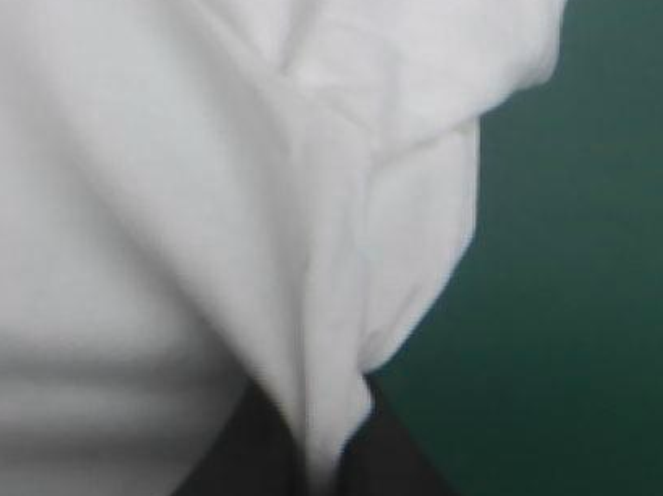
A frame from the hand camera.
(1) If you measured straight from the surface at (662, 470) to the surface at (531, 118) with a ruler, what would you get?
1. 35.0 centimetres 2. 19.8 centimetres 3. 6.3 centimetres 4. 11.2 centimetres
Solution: 4
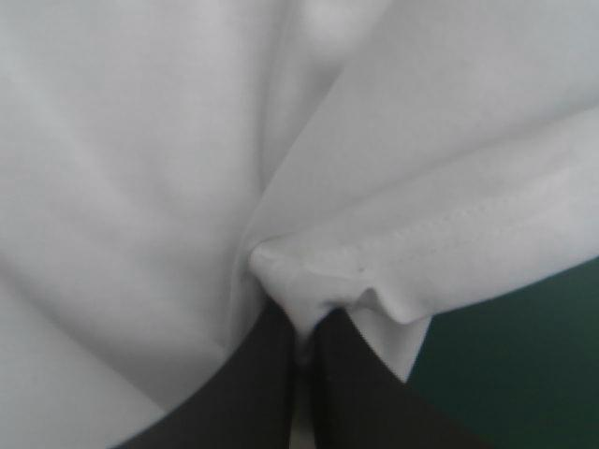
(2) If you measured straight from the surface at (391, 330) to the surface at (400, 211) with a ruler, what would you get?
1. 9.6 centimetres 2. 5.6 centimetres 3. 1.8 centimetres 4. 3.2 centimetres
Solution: 4
